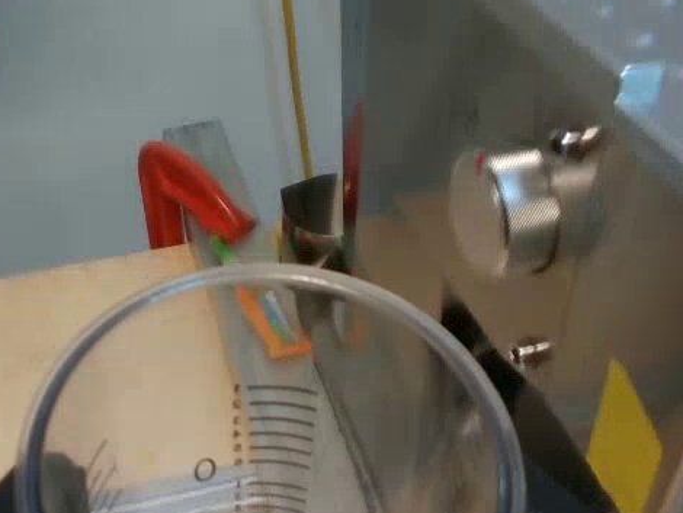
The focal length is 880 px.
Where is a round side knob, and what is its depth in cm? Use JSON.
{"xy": [503, 201], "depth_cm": 23.4}
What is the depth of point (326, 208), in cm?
56.2
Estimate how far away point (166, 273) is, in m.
0.663
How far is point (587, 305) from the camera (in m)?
0.228
